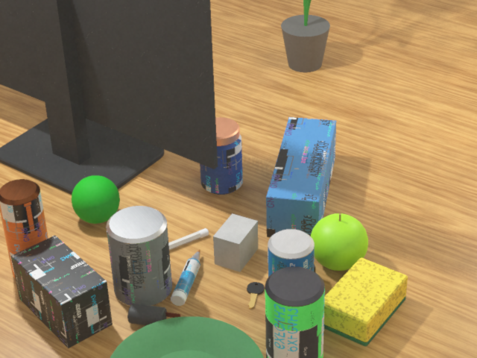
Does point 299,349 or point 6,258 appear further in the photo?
point 6,258

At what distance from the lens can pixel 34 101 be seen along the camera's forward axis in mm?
1718

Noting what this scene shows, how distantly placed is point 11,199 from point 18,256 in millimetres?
71

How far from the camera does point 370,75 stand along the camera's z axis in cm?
175.8

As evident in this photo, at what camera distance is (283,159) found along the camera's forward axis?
4.705ft

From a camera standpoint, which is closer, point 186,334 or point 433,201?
point 186,334

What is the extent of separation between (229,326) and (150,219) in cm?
16.1

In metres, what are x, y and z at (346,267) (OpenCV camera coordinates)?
(0.137, 0.113, 1.313)

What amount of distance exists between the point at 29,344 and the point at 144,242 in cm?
18.8

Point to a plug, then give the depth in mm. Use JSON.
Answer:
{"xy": [147, 314], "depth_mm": 1251}

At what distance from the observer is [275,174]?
1403 mm

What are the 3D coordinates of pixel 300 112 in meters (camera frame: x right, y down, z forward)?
(0.101, -0.108, 1.666)

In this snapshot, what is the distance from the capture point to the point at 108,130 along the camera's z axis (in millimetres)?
1616

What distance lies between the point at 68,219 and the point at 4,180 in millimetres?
149

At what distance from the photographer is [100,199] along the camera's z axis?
1394mm

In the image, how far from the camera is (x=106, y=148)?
5.170ft

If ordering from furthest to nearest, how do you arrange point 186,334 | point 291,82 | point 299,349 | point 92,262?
point 291,82, point 92,262, point 186,334, point 299,349

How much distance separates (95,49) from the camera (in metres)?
1.429

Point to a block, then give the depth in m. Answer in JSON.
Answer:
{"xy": [235, 242], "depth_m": 1.318}
